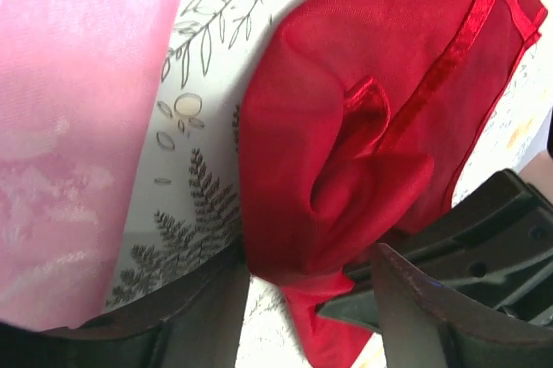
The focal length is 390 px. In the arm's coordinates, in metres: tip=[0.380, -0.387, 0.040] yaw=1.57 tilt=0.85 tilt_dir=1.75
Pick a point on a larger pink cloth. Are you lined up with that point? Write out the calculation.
Larger pink cloth: pixel (85, 25)
Going straight down, the gripper lands at: (286, 235)
Gap right in the picture ≈ -0.045 m
Gap up in the picture ≈ 0.091 m
Picture right, in the arm's axes = (cos(yaw), sin(yaw)) = (cos(1.57), sin(1.57)) = (0.001, 1.000)
Picture up, in the arm's axes = (-sin(yaw), cos(yaw)) = (-1.000, 0.001)
Move = gap right * picture right + gap up * picture up = -0.045 * (0.001, 1.000) + 0.091 * (-1.000, 0.001) = (-0.091, -0.045) m
Target = tip + move = (0.380, -0.387) + (-0.091, -0.045) = (0.289, -0.432) m
Length of the move = sqrt((-0.091)^2 + (-0.045)^2) = 0.102 m
Lined up (within 0.02 m)? 0.102 >= 0.02, so no
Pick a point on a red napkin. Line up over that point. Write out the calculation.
Red napkin: pixel (378, 82)
Going straight down, the gripper lands at: (286, 235)
Gap right in the picture ≈ 0.049 m
Gap up in the picture ≈ 0.048 m
Picture right, in the arm's axes = (cos(yaw), sin(yaw)) = (cos(1.57), sin(1.57)) = (0.001, 1.000)
Picture up, in the arm's axes = (-sin(yaw), cos(yaw)) = (-1.000, 0.001)
Move = gap right * picture right + gap up * picture up = 0.049 * (0.001, 1.000) + 0.048 * (-1.000, 0.001) = (-0.048, 0.049) m
Target = tip + move = (0.380, -0.387) + (-0.048, 0.049) = (0.332, -0.338) m
Length of the move = sqrt((-0.048)^2 + 0.049^2) = 0.069 m
Lined up before moving (within 0.02 m)? 0.069 >= 0.02, so no
